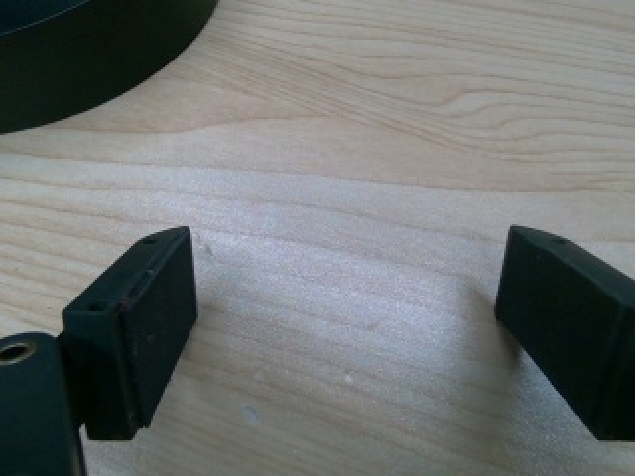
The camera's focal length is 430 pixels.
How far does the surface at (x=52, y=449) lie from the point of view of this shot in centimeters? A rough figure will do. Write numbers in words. four centimetres
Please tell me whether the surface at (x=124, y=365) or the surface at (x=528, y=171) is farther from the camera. the surface at (x=528, y=171)
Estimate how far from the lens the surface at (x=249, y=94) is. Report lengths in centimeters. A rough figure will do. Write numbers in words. fourteen centimetres
